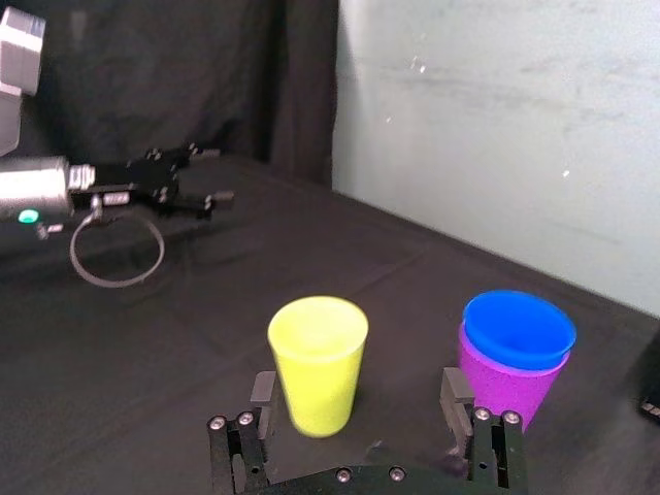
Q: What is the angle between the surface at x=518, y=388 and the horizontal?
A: about 83 deg
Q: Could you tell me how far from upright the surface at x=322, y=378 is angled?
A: about 8 deg
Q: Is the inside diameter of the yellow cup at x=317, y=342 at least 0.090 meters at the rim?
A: no
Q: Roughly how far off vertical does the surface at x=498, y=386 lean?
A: about 7 deg
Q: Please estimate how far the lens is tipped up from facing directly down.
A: about 61 deg
